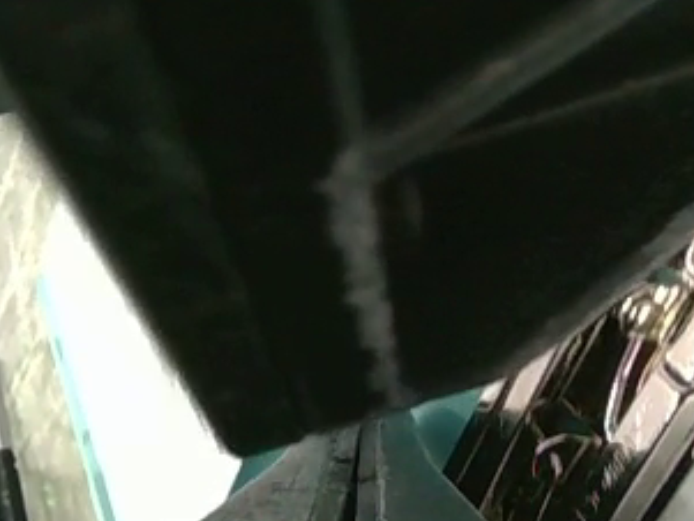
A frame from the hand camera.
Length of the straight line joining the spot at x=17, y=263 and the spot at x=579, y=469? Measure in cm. roughly 34.3 cm
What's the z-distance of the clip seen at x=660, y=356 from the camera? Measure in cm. roughly 10.9 cm
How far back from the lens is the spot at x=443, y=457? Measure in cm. roughly 14.3 cm
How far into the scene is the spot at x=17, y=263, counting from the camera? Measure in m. roughly 0.412 m
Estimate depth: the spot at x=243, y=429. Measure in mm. roughly 52 mm
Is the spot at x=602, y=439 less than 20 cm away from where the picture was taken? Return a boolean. true
